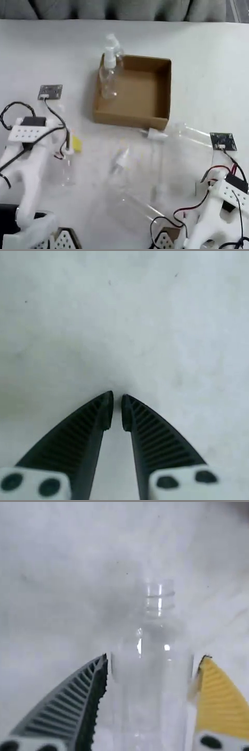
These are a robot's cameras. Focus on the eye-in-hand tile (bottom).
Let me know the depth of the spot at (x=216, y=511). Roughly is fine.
12cm.
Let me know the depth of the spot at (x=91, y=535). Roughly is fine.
13cm.
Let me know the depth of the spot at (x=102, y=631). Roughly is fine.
14cm.
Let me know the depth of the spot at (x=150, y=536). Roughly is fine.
13cm.
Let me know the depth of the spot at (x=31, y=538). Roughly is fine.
13cm.
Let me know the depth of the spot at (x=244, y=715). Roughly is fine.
9cm.
